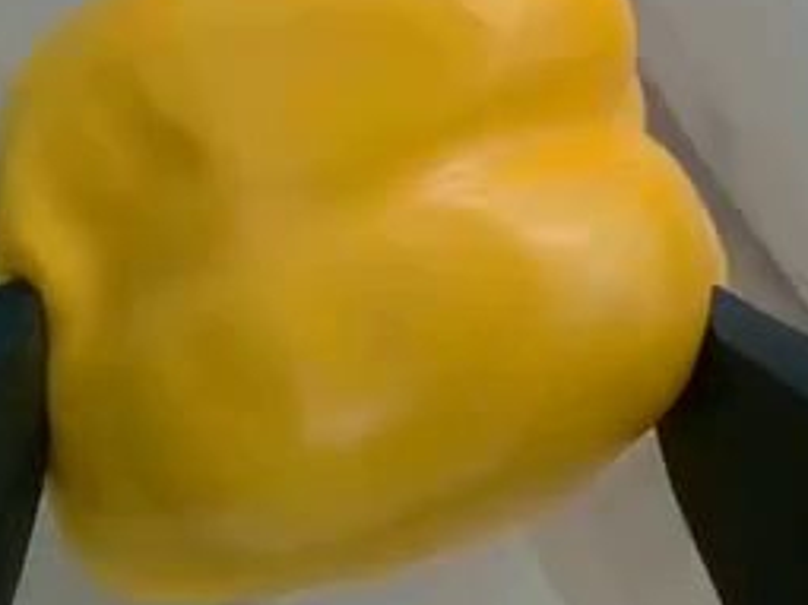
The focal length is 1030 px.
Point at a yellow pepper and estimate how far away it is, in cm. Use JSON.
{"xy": [353, 229], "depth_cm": 8.8}
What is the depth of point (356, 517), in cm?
8.7
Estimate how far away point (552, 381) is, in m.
0.085
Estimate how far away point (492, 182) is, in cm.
8.9
